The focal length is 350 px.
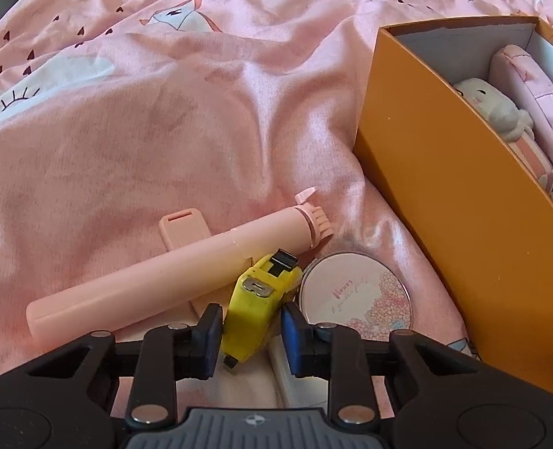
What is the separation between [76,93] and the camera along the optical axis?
0.625 ft

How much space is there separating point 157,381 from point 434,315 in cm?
17.5

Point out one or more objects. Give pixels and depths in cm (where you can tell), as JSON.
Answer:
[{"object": "pink selfie stick", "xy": [158, 285], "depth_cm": 16.1}, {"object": "round floral compact", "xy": [356, 292]}, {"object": "yellow tape measure", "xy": [257, 313], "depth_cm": 14.1}, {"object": "white plush", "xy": [488, 106], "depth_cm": 21.2}]

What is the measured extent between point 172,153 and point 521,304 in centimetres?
22.1

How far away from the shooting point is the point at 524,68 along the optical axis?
0.698 feet

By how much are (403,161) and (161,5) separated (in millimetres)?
354

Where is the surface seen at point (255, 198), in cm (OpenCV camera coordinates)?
(-1.3, -1.6, 21.9)

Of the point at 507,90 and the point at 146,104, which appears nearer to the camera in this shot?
the point at 146,104

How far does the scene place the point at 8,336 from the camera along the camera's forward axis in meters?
0.125

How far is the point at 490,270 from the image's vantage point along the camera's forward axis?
0.165m

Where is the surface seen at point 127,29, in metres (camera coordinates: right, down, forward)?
(-0.168, -0.226, 0.334)

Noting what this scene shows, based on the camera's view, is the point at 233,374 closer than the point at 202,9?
Yes

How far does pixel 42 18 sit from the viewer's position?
1.101 ft

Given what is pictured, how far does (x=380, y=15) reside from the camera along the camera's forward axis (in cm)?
29.9

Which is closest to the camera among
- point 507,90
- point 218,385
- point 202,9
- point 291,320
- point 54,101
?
point 291,320

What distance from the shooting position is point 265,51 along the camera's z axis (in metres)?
0.277

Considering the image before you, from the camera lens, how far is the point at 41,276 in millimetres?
150

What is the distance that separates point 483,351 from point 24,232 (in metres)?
0.278
